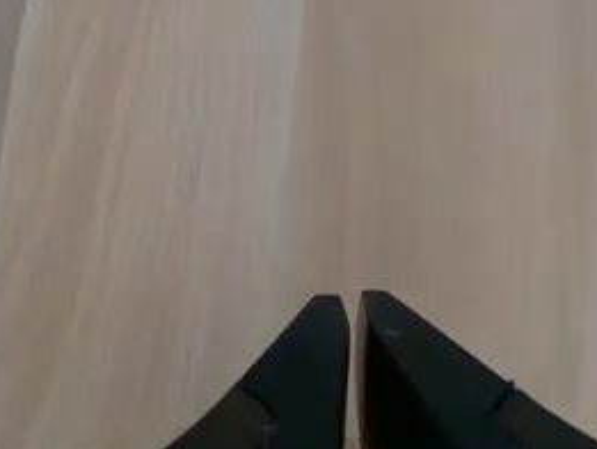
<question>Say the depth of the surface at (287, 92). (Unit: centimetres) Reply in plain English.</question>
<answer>The surface at (287, 92) lies at roughly 24.1 centimetres from the camera.</answer>
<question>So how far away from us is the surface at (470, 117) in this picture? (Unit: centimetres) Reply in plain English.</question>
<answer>From the lens, the surface at (470, 117) is about 25.7 centimetres away.</answer>
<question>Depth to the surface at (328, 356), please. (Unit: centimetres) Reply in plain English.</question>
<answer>In this image, the depth of the surface at (328, 356) is roughly 8.2 centimetres.</answer>
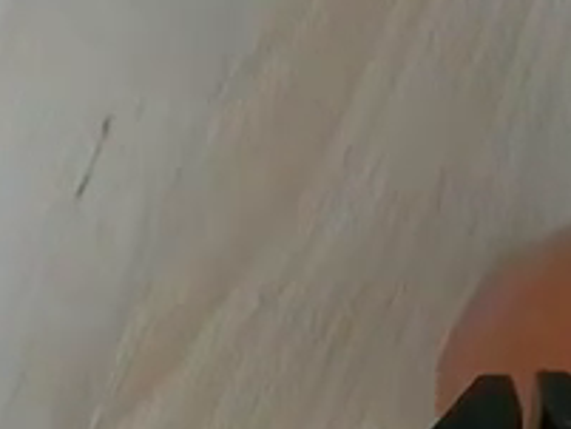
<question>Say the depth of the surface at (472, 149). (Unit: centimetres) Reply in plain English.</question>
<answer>The surface at (472, 149) lies at roughly 20.8 centimetres from the camera.</answer>
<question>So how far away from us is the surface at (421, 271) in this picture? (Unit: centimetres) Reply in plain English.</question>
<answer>From the lens, the surface at (421, 271) is about 20.5 centimetres away.</answer>
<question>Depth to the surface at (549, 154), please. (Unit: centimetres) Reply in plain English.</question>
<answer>In this image, the depth of the surface at (549, 154) is roughly 21.0 centimetres.</answer>
